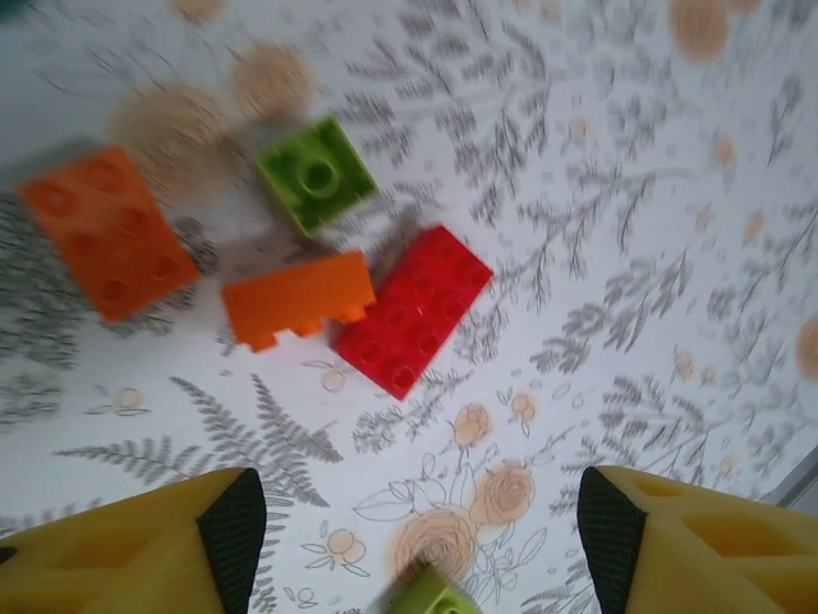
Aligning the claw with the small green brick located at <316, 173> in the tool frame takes 4 cm left and 4 cm up.
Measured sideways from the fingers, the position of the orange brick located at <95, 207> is 10 cm left.
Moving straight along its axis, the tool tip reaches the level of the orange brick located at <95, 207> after 8 cm.
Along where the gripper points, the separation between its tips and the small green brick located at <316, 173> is 11 cm.
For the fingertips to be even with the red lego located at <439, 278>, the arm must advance 11 cm.
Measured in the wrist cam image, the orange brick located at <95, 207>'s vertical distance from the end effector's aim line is 3 cm up.
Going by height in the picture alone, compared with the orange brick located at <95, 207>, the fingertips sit lower.
